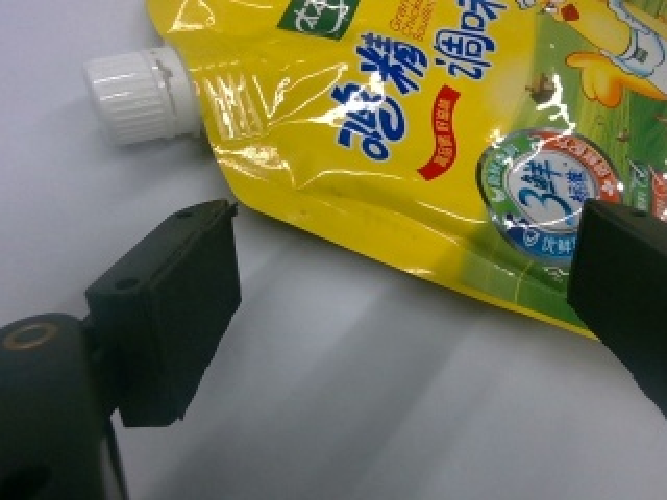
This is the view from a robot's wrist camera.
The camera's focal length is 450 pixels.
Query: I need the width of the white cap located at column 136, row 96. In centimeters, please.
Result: 2.1cm
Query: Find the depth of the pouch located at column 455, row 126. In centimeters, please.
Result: 13.2cm
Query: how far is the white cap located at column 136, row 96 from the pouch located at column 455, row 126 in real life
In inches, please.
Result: 3.3in
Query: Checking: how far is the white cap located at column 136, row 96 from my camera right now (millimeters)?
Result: 101mm
